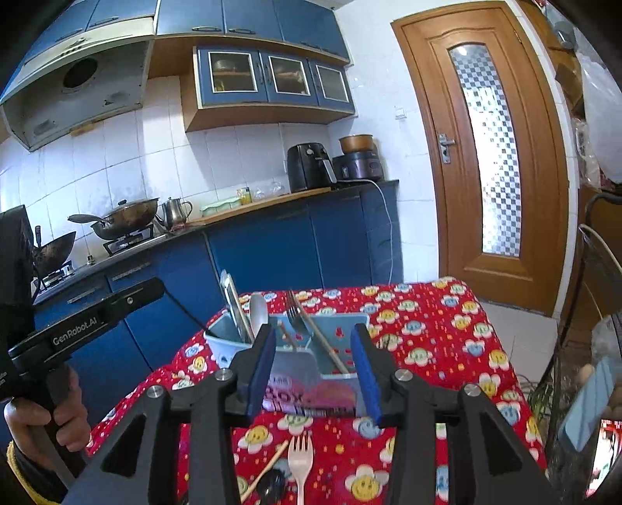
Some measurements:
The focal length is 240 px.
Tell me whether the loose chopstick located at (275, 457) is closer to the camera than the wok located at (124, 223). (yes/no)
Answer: yes
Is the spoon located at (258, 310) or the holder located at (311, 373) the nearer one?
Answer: holder
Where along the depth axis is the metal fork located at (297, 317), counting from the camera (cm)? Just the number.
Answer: 26.1
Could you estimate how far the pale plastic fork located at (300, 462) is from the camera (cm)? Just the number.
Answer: 18.0
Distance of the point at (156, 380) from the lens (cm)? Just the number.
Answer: 32.6
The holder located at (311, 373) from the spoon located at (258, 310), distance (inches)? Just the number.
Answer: 4.1
